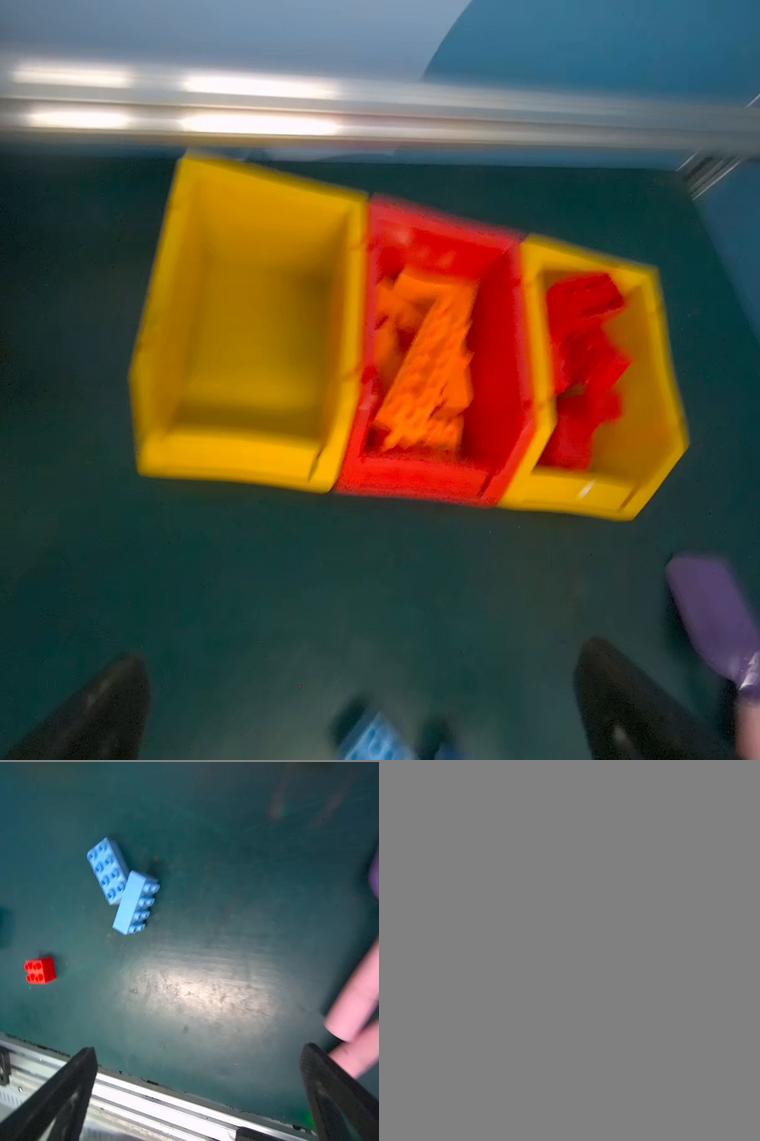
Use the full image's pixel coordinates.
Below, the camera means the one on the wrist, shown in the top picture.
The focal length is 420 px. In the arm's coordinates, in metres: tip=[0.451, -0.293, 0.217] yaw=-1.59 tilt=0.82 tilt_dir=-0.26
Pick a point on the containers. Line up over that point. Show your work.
Containers: at (412, 477)
Where the gripper would land: (269, 603)
Gap right in the image ≈ 0.087 m
Gap up in the image ≈ 0.074 m
Image right, in the arm's axes = (cos(yaw), sin(yaw)) = (cos(-1.59), sin(-1.59)) = (-0.019, -1.000)
Image up, in the arm's axes = (-sin(yaw), cos(yaw)) = (1.000, -0.019)
Move = gap right * image right + gap up * image up = 0.087 * (-0.019, -1.000) + 0.074 * (1.000, -0.019) = (0.072, -0.088) m
New position = tip + move = (0.451, -0.293) + (0.072, -0.088) = (0.523, -0.381) m
Distance to move = sqrt(0.072^2 + (-0.088)^2) = 0.114 m
Lined up to begin with (within 0.02 m)? 0.114 >= 0.02, so no
